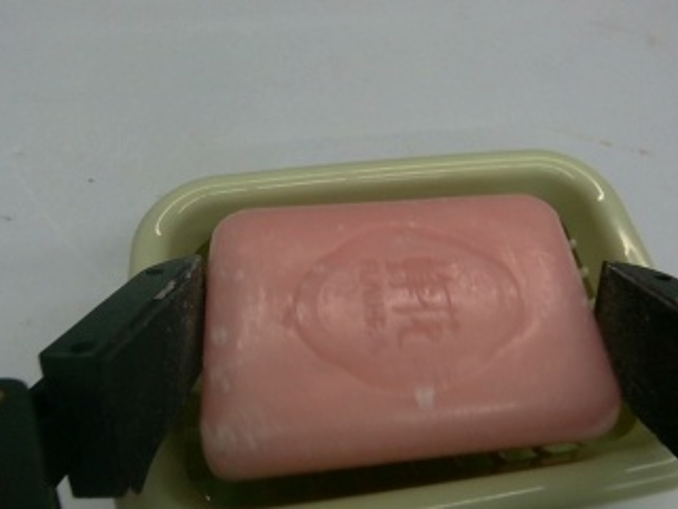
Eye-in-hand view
1. What is the depth value of the pink soap bar at 403,327?
About 8.7cm.
2. What is the depth value of the pale yellow-green soap dish at 371,181?
About 11.7cm.
3. What is the depth value of point 488,463?
About 9.1cm.
4. What is the depth value of point 543,391?
About 8.4cm.
5. What is the depth value of point 407,183?
About 11.8cm.
